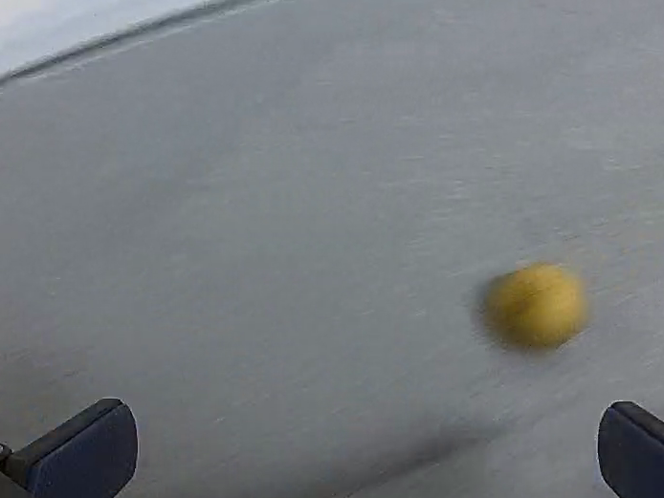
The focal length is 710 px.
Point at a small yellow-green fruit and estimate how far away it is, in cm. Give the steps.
Position in the image: (534, 306)
Endpoints: (483, 305), (587, 305)
Apparent span = 587 - 483 = 104 px
Physical span ≈ 3.3 cm
Depth = focal length × physical span / apparent span = 710 × 3.3 / 104 = 22.5 cm
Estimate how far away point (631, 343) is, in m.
0.216
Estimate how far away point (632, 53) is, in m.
0.271
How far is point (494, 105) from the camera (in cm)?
25.8
